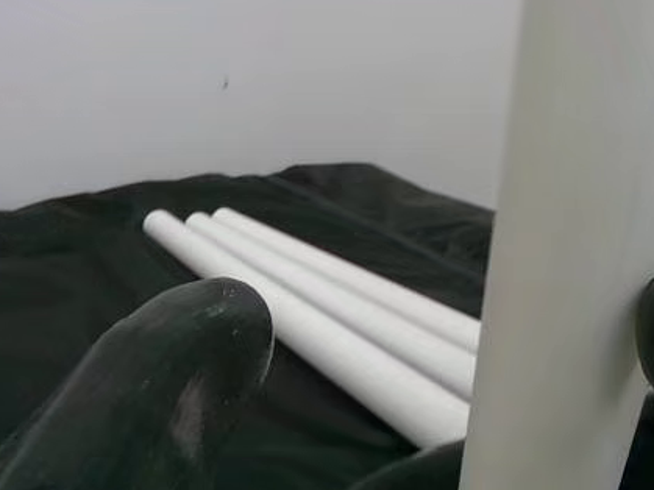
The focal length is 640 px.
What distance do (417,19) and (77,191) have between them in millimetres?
503

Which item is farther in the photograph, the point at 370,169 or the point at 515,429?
the point at 370,169

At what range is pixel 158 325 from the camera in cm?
7.6

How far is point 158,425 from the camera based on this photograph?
65 millimetres

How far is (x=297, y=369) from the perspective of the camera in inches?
15.43

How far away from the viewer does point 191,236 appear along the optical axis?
1.715 feet

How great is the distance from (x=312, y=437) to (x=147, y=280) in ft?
0.638

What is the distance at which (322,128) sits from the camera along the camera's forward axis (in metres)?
0.814

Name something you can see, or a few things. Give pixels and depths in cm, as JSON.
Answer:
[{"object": "leg", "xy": [611, 195], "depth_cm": 8.8}]

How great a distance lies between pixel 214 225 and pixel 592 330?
0.478m

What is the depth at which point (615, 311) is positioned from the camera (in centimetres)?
9.3

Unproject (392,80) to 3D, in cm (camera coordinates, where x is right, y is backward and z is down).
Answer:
(9.2, -85.8, -22.7)

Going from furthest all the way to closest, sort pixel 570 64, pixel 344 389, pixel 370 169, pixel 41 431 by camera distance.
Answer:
pixel 370 169, pixel 344 389, pixel 570 64, pixel 41 431

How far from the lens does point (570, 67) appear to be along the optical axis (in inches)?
3.29

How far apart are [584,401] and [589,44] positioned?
5.6 centimetres

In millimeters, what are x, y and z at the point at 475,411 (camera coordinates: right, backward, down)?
(27, -109, 30)

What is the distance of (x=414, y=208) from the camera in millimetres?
729

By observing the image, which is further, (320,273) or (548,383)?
(320,273)
